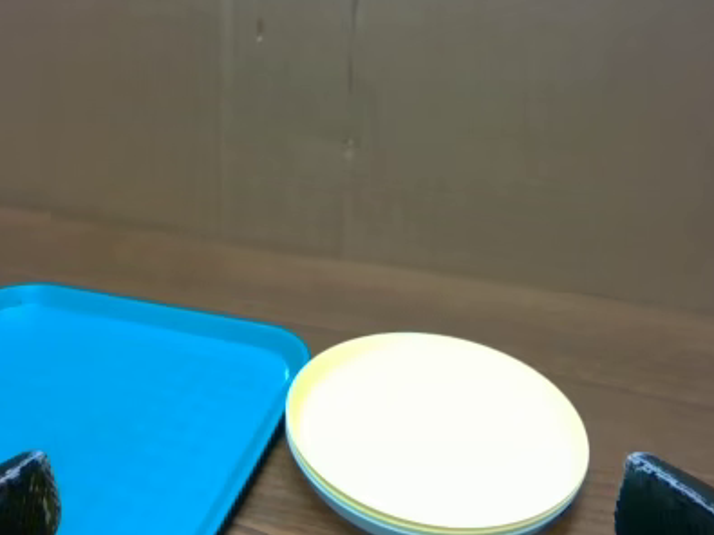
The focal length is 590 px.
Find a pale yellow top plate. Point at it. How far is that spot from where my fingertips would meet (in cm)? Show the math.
Where the fingertips would meet: pixel (333, 484), depth ≈ 9.5 cm
Pale yellow top plate: pixel (434, 427), depth ≈ 38.7 cm
Forward = object depth − fingertip depth = 38.7 − 9.5 = 29.2 cm
Right of the fingertips ≈ 6.6 cm
Down from the fingertips ≈ 7.0 cm
Total distance = √(forward² + right² + down²) = √(29.2² + 6.6² + 7.0²) = 30.7 cm
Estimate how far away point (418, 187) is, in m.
0.612
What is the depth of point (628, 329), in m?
0.534
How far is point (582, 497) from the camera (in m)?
0.345
